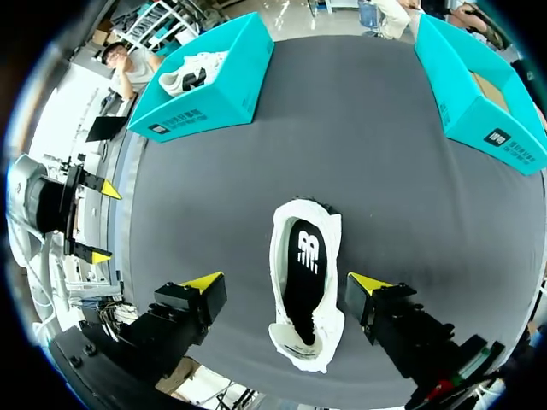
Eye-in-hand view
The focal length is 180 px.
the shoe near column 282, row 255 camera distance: 9.3 inches
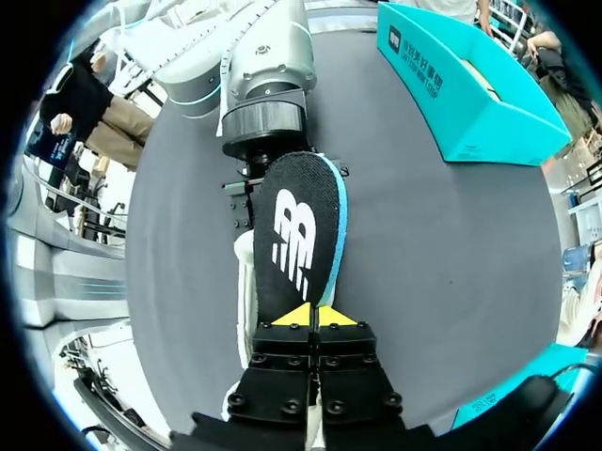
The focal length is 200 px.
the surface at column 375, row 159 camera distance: 9.8 inches
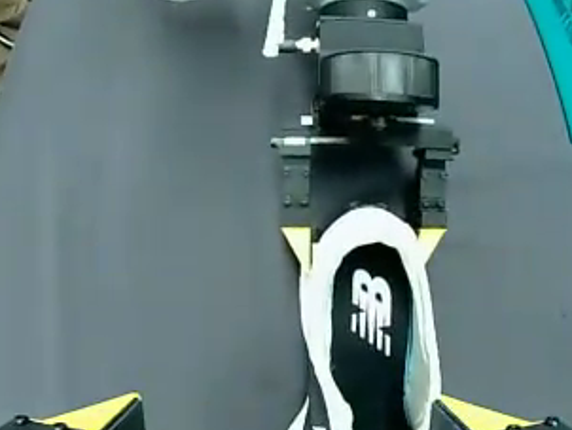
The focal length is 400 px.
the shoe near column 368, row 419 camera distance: 9.6 inches
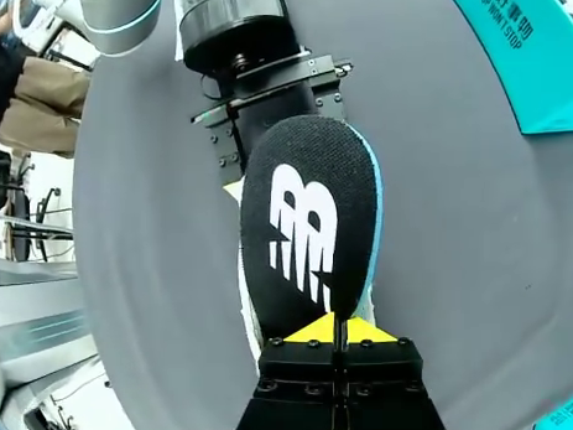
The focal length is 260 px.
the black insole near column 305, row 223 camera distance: 4.5 inches
